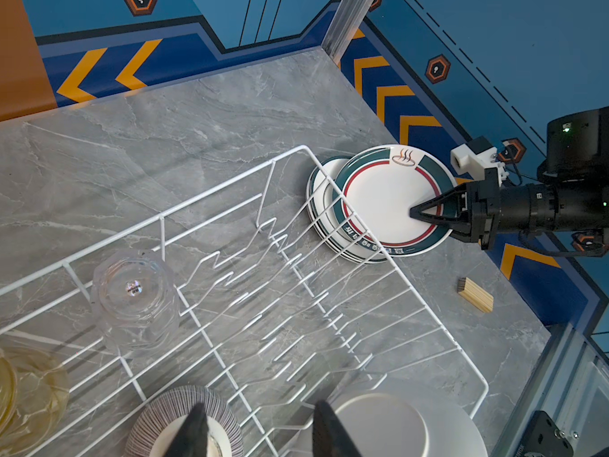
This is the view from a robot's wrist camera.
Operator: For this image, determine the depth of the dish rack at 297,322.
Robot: 0.407m
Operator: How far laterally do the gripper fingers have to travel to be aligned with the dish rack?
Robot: right: 0.052m
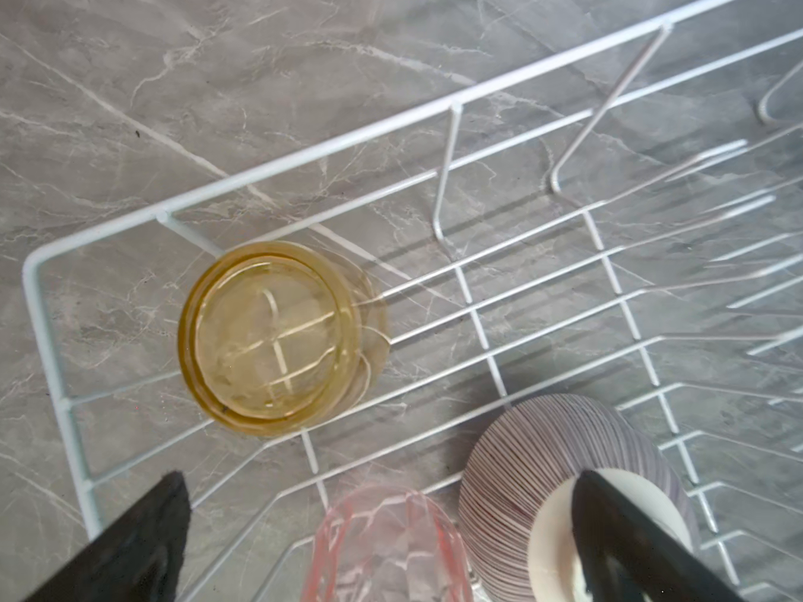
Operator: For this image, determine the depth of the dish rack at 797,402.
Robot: 0.242m
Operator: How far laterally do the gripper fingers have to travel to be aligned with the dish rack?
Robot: right: 0.255m
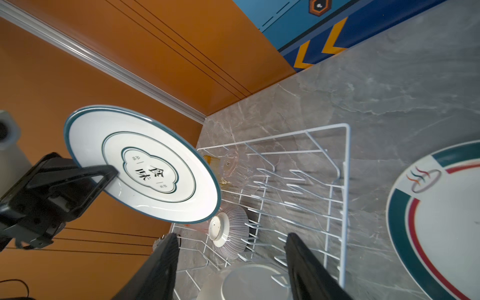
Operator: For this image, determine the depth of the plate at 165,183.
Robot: 0.209m
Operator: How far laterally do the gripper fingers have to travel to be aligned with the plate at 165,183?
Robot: left: 0.083m
